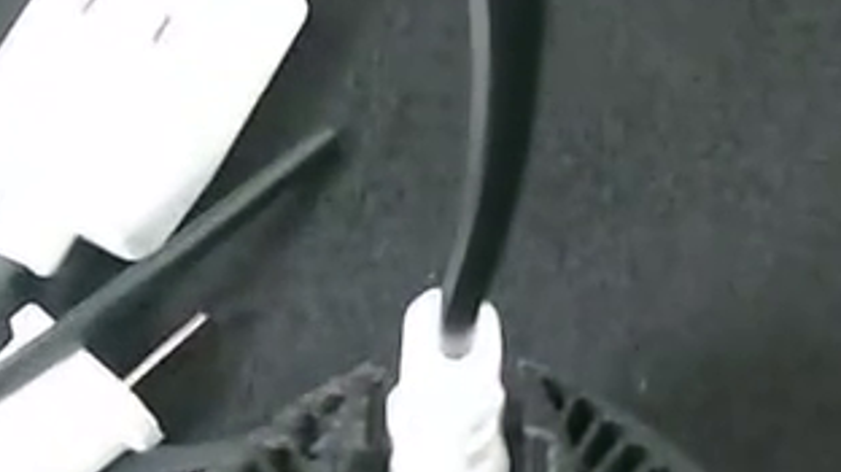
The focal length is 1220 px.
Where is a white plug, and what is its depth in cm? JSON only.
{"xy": [130, 74], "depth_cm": 16.6}
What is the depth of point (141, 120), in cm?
16.4
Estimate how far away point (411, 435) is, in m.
0.111
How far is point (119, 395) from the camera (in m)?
0.156
